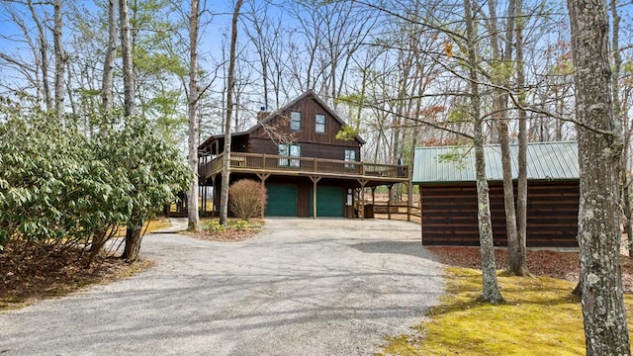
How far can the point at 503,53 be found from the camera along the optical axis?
993cm

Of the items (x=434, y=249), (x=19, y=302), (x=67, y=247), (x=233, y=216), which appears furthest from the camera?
(x=233, y=216)

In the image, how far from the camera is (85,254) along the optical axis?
7.98m

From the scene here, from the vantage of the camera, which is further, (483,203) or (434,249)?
(434,249)

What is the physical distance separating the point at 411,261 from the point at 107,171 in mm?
7888

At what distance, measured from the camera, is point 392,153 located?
3862 cm

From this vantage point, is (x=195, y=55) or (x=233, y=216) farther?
(x=233, y=216)

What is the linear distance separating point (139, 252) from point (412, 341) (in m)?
7.98

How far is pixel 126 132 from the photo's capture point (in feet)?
26.4

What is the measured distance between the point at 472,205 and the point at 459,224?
33.4 inches

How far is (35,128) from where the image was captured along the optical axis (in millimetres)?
6609

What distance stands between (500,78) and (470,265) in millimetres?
6120

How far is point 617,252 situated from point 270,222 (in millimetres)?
17041

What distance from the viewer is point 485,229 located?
256 inches

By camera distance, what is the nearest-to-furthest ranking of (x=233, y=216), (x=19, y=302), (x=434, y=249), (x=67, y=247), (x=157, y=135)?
(x=19, y=302) → (x=67, y=247) → (x=157, y=135) → (x=434, y=249) → (x=233, y=216)

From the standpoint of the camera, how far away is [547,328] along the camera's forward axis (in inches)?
214

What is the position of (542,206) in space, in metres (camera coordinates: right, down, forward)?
(7.90, 0.99, 12.98)

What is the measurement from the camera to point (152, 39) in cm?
2216

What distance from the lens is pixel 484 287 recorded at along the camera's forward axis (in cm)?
667

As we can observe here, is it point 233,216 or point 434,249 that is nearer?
point 434,249

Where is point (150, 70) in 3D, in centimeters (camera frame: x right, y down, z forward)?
(-994, -644, 2228)

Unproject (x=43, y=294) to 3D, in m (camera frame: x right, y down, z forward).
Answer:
(-4.51, 1.92, 6.12)

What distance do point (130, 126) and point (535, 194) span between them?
12.9 m
